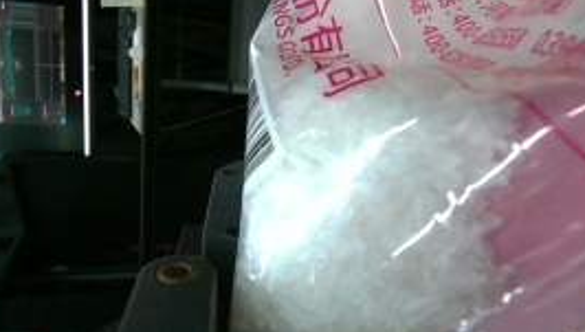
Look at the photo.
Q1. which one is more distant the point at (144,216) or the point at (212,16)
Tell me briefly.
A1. The point at (212,16) lies farther out.

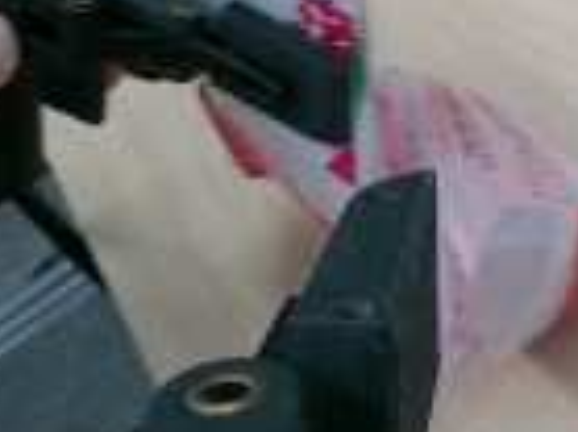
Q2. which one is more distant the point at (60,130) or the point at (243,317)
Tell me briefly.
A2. The point at (60,130) lies farther out.

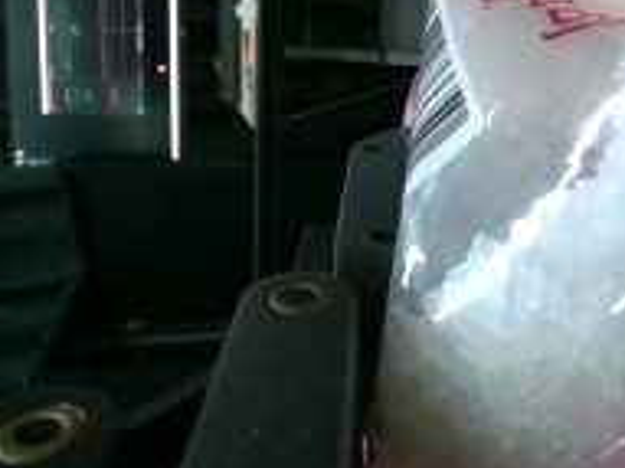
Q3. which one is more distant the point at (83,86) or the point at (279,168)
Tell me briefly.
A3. The point at (83,86) lies farther out.

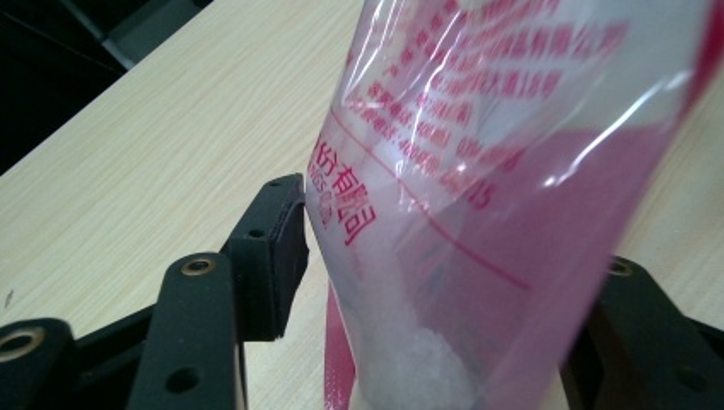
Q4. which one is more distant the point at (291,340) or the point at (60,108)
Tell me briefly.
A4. The point at (60,108) lies farther out.

